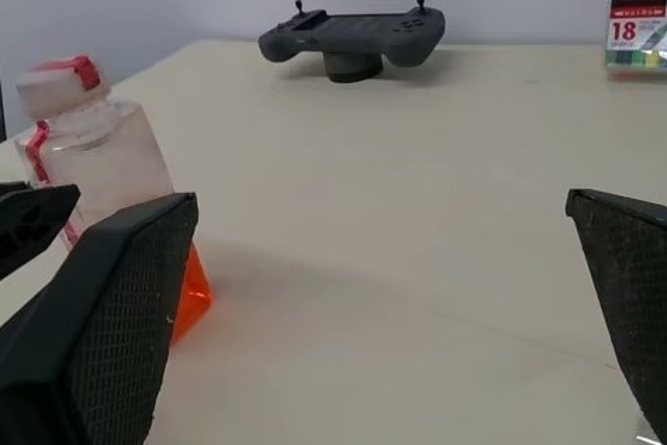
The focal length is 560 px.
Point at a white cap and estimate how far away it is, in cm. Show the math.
Location: (58, 86)
Opposite edges: (22, 98), (100, 72)
Size in the image = √((100 − 22)² + (98 − 72)²) = 82 px
Real size ≈ 3.4 cm
Depth = focal length × real size ÷ size in the image = 560 × 3.4 ÷ 82 = 23.2 cm
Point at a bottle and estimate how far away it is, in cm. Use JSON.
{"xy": [92, 140], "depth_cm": 24.1}
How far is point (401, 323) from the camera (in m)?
0.28
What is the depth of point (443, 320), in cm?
27.8
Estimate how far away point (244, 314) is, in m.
0.31
